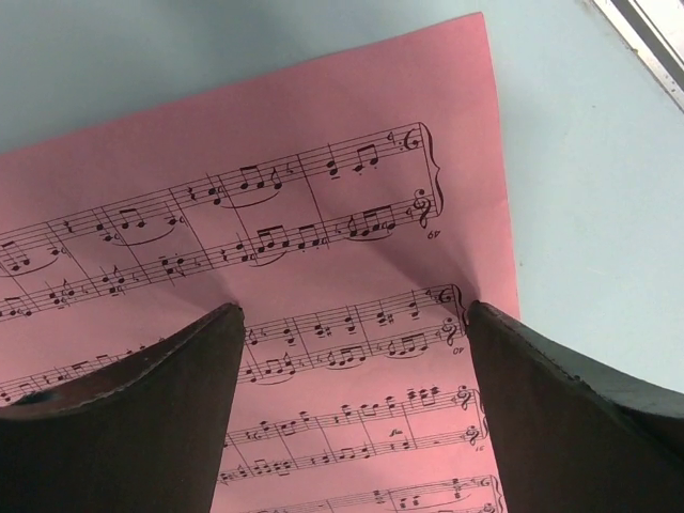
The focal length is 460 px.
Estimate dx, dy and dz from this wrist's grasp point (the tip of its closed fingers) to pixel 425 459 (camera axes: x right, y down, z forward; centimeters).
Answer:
(3.0, 6.5, 3.7)

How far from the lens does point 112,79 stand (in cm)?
11.5

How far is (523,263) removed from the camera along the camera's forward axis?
138mm

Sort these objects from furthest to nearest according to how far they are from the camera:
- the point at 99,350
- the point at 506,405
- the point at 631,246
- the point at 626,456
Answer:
the point at 99,350
the point at 631,246
the point at 506,405
the point at 626,456

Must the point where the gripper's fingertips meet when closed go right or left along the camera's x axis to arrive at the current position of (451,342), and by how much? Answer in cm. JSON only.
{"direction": "right", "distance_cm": 3.3}

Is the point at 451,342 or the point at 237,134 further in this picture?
the point at 451,342

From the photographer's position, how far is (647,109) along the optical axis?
0.12 m

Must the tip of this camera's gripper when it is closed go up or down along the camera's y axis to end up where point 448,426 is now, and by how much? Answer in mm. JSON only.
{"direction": "down", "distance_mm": 48}

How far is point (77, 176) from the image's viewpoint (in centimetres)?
12.8

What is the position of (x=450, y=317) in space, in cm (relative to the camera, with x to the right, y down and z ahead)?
(3.6, 2.0, 14.9)

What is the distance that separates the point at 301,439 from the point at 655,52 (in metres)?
0.17

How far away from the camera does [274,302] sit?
5.83 inches

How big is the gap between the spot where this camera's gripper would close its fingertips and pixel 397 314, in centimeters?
1.3

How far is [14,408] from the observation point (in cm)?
6.5

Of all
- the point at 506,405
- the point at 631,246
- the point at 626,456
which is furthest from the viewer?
the point at 631,246

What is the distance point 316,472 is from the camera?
192 mm

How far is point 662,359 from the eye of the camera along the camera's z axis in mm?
157

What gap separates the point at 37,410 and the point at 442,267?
107 mm

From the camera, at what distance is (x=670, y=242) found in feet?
0.44

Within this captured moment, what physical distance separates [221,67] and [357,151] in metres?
0.04

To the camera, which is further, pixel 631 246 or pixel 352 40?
pixel 631 246

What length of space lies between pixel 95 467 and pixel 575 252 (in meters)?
0.13

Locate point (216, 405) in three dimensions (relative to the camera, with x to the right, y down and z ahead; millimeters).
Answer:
(-32, 39, 120)

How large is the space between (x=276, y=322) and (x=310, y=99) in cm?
7.2

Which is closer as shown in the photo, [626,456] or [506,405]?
[626,456]

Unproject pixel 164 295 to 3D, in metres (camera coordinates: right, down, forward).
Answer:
(-0.057, 0.012, 0.148)

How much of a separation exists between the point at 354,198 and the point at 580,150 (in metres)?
0.06
